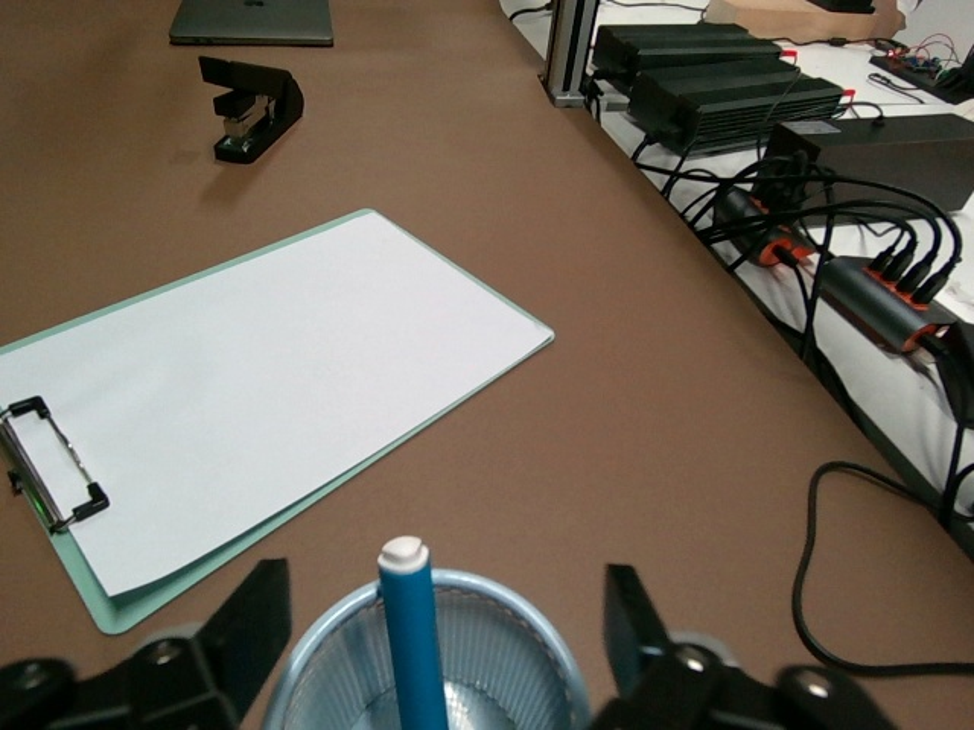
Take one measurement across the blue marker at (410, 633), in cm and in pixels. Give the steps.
True size: about 1.4 cm
Opposite edges: (388, 636), (436, 631)
Size in pixels = sqrt((436 - 388)^2 + (636 - 631)^2) = 48 px
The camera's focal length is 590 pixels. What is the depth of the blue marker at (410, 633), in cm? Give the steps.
Distance from the camera = focal length * true size / size in pixels = 590 * 1.4 / 48 = 17.2 cm
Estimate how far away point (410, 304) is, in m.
0.431
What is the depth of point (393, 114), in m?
0.674
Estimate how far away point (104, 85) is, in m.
0.662
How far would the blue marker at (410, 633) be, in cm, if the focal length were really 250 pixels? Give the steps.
Distance from the camera = focal length * true size / size in pixels = 250 * 1.4 / 48 = 7.3 cm
